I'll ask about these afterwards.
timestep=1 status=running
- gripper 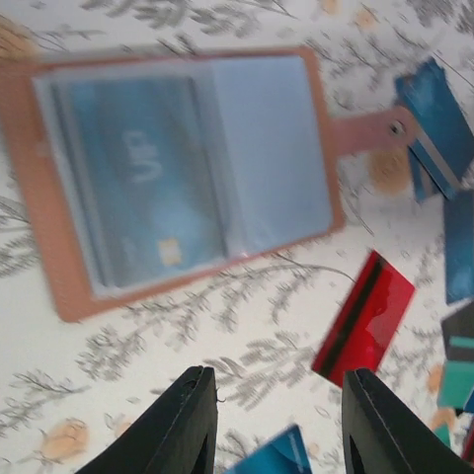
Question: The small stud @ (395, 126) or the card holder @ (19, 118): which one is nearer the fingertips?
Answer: the card holder

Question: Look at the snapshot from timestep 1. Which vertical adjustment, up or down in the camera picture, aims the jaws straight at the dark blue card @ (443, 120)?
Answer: up

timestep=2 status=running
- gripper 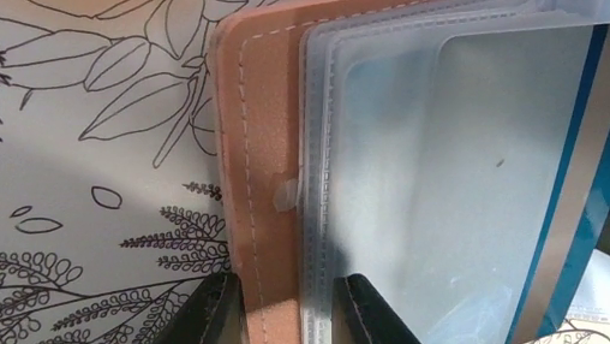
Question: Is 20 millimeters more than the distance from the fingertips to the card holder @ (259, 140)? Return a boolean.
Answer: false

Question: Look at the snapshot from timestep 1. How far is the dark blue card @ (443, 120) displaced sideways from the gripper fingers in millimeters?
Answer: 117 millimeters to the right

